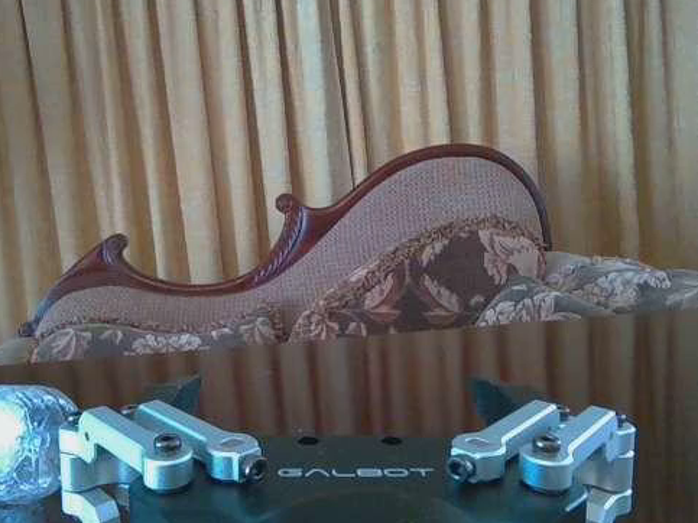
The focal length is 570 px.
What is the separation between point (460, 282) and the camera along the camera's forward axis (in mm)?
1495

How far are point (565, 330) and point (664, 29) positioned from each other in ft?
7.284

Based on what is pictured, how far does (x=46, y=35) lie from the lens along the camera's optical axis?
83.83 inches

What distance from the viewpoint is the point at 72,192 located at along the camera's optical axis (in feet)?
7.260

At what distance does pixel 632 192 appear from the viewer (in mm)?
2271

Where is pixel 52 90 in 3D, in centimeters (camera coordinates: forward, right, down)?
(215.3, -117.6, -68.1)

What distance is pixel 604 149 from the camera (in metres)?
2.317

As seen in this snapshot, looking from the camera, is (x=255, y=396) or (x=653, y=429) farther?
(x=255, y=396)

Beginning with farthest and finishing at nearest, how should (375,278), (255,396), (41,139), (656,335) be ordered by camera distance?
1. (41,139)
2. (375,278)
3. (656,335)
4. (255,396)

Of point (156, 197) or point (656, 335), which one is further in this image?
point (156, 197)

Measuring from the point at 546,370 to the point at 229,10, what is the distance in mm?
2070

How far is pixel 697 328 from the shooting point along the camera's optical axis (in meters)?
0.575

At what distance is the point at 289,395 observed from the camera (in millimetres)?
475

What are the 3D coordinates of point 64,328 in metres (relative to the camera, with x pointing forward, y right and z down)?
(1.516, -0.790, 0.187)

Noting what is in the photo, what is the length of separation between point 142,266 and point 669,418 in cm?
212.0

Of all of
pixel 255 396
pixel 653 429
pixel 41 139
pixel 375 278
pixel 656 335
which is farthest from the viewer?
pixel 41 139

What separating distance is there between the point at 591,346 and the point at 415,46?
76.43 inches

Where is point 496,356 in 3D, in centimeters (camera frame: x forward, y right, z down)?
(53.5, 13.6, 8.8)

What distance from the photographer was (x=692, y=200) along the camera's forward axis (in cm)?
234.7

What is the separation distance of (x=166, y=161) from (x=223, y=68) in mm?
428

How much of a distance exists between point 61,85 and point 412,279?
5.377 ft

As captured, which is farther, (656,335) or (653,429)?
(656,335)

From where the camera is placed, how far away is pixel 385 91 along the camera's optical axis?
89.73 inches
